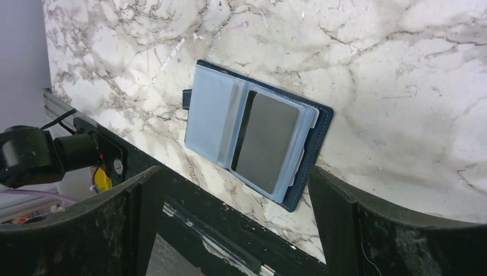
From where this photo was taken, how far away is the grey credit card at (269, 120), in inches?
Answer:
8.7 inches
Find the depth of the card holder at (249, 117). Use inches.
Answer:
9.1 inches
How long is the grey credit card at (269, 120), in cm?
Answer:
8.3 centimeters
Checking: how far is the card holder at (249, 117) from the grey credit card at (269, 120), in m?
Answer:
0.021 meters
